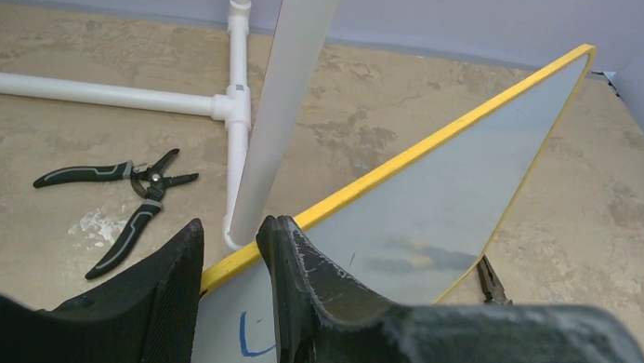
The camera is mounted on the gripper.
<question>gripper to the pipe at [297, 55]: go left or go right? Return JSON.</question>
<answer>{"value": "right"}</answer>
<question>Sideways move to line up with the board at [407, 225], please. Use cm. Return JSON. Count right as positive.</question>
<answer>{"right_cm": 9.0}</answer>
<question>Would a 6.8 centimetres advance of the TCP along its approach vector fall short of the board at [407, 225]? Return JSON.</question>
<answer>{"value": false}</answer>
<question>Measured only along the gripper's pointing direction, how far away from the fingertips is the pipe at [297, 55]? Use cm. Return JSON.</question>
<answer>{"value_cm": 8.4}</answer>
